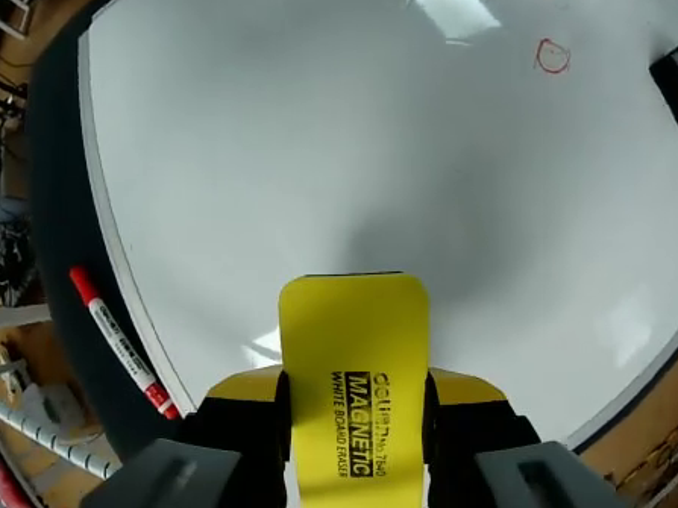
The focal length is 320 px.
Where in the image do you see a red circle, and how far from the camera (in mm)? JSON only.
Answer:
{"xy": [554, 53], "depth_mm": 166}

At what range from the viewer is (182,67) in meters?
0.193

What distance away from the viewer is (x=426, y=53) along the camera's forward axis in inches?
6.94

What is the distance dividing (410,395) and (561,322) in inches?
5.67

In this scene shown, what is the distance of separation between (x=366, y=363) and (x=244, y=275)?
116mm

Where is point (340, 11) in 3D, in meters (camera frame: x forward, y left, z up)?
(0.182, 0.002, 0.174)

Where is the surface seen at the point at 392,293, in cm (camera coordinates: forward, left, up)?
(9.5, -1.6, -1.2)

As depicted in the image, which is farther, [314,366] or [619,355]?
[619,355]

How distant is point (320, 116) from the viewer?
0.599ft

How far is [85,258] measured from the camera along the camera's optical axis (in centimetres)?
20.8

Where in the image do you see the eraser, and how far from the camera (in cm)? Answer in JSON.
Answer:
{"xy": [352, 393], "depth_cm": 9.2}

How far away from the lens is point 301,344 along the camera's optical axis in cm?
9.5

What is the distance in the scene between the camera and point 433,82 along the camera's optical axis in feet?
0.577

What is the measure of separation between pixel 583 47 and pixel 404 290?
0.262m

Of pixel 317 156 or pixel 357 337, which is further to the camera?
pixel 317 156

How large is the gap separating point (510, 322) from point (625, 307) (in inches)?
4.16

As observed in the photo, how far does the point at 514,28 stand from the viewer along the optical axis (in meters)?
0.169

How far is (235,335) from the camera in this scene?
188mm
